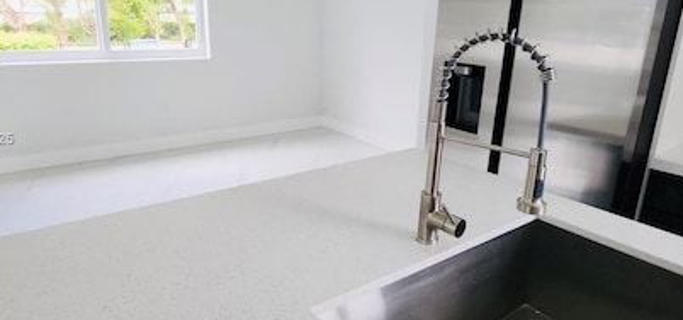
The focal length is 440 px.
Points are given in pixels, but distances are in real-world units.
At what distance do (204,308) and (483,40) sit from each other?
702 mm

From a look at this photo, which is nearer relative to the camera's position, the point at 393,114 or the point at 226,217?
the point at 226,217

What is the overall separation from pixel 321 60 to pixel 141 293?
4.57 metres

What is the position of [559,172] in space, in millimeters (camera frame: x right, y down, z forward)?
(994, 55, 2028)

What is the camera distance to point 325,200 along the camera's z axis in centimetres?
117

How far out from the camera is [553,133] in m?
2.02

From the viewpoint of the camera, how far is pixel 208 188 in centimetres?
343

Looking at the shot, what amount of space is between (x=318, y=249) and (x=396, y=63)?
11.3 feet

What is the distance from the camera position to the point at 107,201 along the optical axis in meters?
3.14

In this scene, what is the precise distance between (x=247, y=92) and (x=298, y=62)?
2.27 ft

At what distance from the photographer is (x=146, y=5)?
13.3 feet

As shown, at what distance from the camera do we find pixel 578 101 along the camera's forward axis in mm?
1898

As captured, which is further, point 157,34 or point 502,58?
point 157,34

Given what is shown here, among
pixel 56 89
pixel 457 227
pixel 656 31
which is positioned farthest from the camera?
pixel 56 89

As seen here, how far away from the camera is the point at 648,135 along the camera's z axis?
185 cm

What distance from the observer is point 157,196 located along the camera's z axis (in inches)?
128

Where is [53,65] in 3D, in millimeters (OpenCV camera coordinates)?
(-2381, -783, 3620)

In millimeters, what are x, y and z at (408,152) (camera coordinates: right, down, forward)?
(240, -30, 1590)

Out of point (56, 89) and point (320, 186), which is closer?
point (320, 186)

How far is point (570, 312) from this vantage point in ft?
3.60

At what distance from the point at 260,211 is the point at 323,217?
16 centimetres

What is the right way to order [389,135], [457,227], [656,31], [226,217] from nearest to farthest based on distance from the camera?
[457,227], [226,217], [656,31], [389,135]

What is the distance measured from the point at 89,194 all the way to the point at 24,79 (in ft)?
3.88
